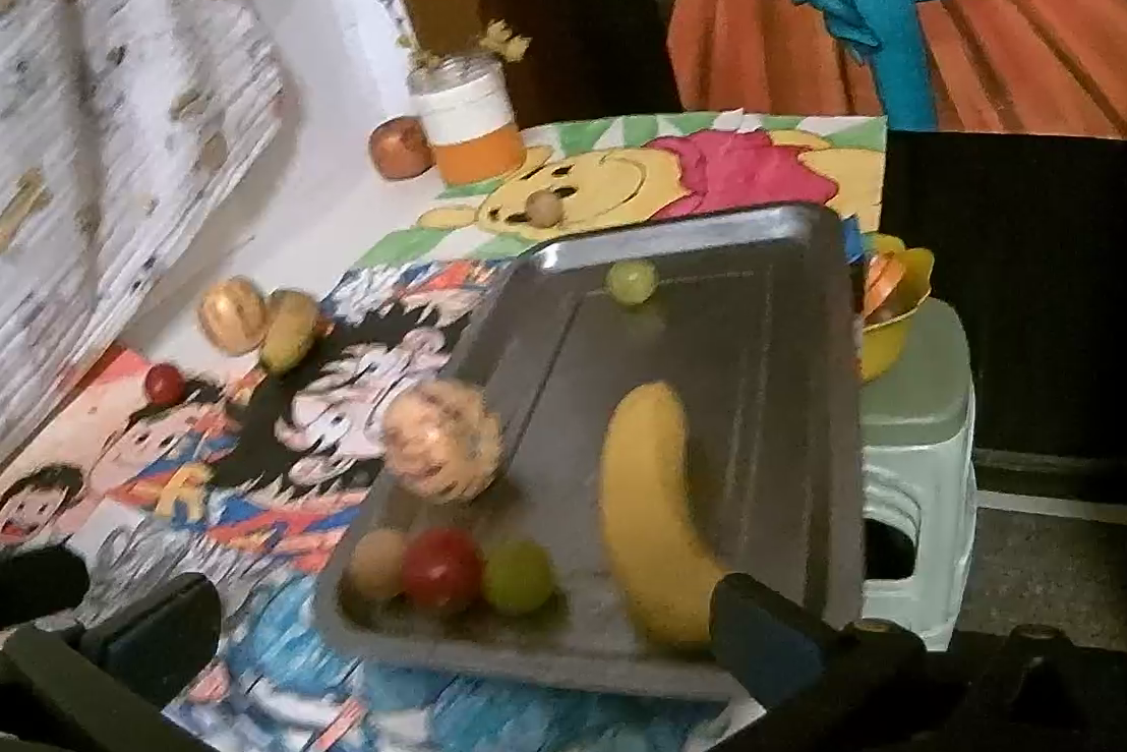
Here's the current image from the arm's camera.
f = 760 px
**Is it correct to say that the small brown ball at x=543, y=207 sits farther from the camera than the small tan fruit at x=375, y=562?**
yes

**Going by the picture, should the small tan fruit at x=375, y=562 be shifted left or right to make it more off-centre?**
left

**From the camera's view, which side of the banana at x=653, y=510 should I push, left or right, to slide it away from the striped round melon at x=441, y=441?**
left

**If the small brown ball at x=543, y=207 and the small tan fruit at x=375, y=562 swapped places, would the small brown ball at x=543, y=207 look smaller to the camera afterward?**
no

